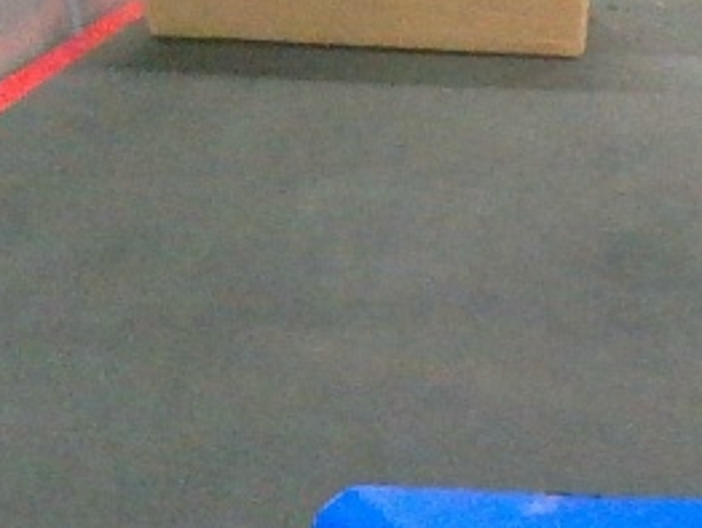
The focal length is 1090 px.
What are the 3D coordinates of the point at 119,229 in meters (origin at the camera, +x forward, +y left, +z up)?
(0.765, 0.151, 0.021)

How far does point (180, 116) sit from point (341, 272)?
0.357 metres

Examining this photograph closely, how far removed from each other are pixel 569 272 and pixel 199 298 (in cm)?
22.5

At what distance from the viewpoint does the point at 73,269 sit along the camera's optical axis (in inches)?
27.86

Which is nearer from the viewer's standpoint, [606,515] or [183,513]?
[606,515]

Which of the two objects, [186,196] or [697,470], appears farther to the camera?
[186,196]

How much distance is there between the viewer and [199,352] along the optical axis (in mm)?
603

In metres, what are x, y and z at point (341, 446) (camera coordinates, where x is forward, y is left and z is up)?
(0.511, 0.004, -0.086)

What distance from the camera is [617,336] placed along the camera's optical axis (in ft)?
1.951

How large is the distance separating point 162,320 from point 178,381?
0.071 m

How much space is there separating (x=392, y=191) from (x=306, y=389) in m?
0.283

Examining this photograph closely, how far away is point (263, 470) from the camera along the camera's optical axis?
1.638 feet

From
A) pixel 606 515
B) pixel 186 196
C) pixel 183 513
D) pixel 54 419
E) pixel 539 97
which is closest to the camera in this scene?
pixel 606 515

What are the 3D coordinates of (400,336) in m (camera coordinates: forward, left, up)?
(0.607, -0.028, -0.041)

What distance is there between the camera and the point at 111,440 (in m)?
0.529

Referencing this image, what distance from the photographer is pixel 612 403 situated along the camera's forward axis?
20.93 inches

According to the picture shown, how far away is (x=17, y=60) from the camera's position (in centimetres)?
115.9

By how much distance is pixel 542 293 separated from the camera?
65.0cm

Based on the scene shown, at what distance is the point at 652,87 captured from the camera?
104.4cm

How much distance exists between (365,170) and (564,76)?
31.7 cm

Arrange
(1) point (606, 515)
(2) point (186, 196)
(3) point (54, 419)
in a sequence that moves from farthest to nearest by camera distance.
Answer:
(2) point (186, 196) → (3) point (54, 419) → (1) point (606, 515)

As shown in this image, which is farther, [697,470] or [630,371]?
[630,371]

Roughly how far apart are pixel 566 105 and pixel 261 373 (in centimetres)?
52.1
